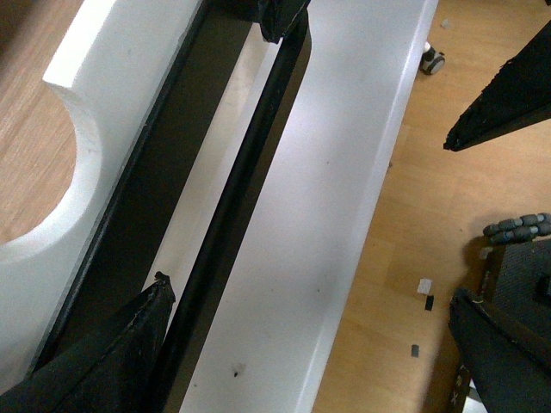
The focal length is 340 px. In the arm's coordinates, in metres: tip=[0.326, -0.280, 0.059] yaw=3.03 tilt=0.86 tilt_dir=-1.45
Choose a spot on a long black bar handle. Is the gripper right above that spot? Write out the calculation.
Long black bar handle: at (241, 188)
Where the gripper would land: (336, 303)
Offset right in the picture ≈ -0.016 m
Offset up in the picture ≈ 0.025 m
Picture right, in the arm's axes = (cos(yaw), sin(yaw)) = (cos(3.03), sin(3.03)) = (-0.994, 0.111)
Picture up, in the arm's axes = (-sin(yaw), cos(yaw)) = (-0.111, -0.994)
Move = offset right * picture right + offset up * picture up = -0.016 * (-0.994, 0.111) + 0.025 * (-0.111, -0.994) = (0.013, -0.027) m
Target = tip + move = (0.326, -0.280) + (0.013, -0.027) = (0.339, -0.307) m
Length of the move = sqrt(0.013^2 + (-0.027)^2) = 0.030 m
Lined up (within 0.02 m)? 0.030 >= 0.02, so no
